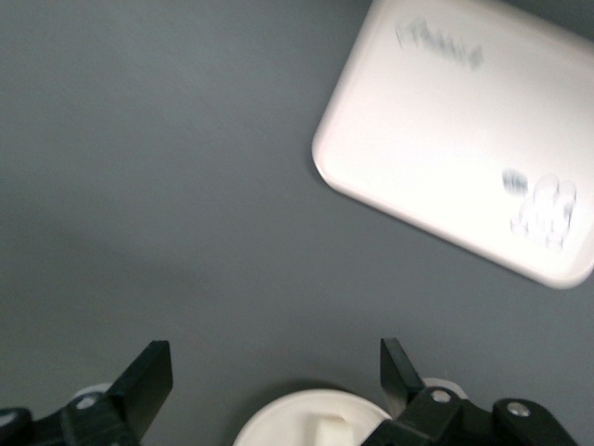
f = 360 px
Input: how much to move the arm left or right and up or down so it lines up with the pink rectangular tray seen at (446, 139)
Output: You'd go 159mm right and 132mm up.
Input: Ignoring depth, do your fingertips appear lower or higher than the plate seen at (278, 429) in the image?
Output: The fingertips are higher in the image.
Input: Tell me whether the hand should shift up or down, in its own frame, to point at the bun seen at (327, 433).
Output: Move down.
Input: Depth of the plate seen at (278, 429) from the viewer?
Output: Depth: 385mm.
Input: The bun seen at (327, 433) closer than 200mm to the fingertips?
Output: no
